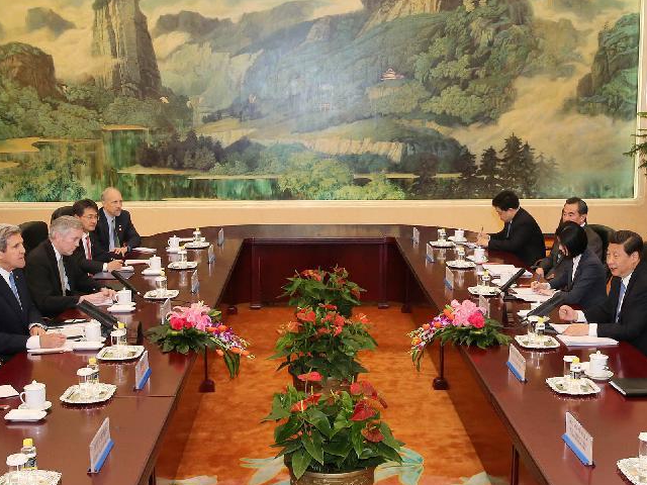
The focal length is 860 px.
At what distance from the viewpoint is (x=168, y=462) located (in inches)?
141

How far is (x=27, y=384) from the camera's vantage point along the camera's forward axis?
3318 mm

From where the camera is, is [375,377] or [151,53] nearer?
[375,377]

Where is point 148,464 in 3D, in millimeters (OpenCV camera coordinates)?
(-526, 666, 2615)

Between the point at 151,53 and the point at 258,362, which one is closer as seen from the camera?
the point at 258,362

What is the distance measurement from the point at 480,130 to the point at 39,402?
26.5 feet

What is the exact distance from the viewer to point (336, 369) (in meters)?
4.73

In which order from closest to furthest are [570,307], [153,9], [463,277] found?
[570,307] → [463,277] → [153,9]

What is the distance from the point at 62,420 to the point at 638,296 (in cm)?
269

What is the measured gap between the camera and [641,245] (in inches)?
166

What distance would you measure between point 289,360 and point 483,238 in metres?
2.28

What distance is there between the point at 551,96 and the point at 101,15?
540 cm

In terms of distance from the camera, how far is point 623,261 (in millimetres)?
4188

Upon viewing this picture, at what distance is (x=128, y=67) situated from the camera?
1019cm

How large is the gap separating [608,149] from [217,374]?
6.58 meters

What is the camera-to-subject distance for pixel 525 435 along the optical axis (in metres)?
2.78

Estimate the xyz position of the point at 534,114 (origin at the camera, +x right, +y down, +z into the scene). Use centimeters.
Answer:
(253, -154, 1029)

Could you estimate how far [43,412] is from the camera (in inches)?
115

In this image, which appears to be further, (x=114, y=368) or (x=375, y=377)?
(x=375, y=377)

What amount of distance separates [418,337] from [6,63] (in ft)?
25.9

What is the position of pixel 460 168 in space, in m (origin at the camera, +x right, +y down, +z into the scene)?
(1.65, -0.90, 10.37)

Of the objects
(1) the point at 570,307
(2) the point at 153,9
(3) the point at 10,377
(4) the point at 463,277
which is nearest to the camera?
(3) the point at 10,377

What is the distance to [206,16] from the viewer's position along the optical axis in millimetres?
10201
